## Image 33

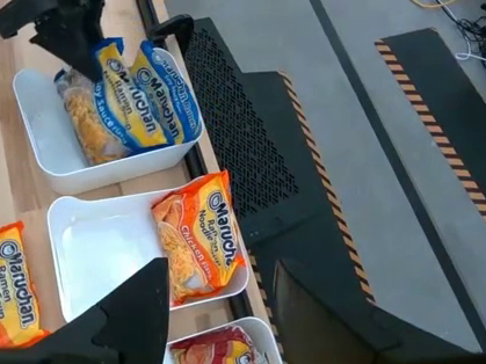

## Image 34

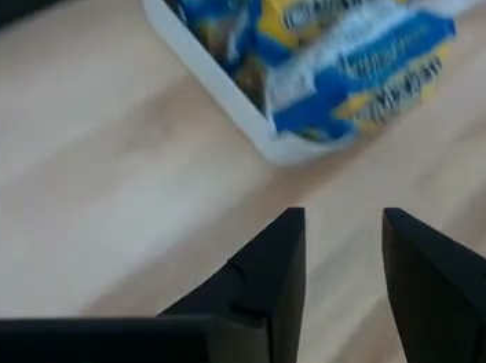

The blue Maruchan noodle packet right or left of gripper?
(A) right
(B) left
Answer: A
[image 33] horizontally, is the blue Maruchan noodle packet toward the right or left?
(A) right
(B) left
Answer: B
